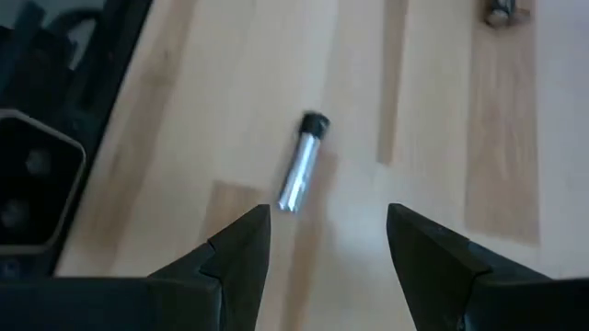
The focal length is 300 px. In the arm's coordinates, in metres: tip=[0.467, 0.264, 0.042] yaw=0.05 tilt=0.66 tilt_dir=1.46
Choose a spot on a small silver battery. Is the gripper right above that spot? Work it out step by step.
Small silver battery: at (316, 122)
Where the gripper would land: (312, 226)
Offset right in the image: about 0.002 m
Offset up in the image: about 0.050 m
Image right, in the arm's axes = (cos(yaw), sin(yaw)) = (cos(0.05), sin(0.05)) = (0.999, 0.050)
Image up, in the arm's axes = (-sin(yaw), cos(yaw)) = (-0.050, 0.999)
Move = offset right * image right + offset up * image up = 0.002 * (0.999, 0.050) + 0.050 * (-0.050, 0.999) = (-0.001, 0.050) m
Target = tip + move = (0.467, 0.264) + (-0.001, 0.050) = (0.466, 0.314) m
Length of the move = sqrt((-0.001)^2 + 0.050^2) = 0.050 m
Lined up (within 0.02 m)? 0.050 >= 0.02, so no
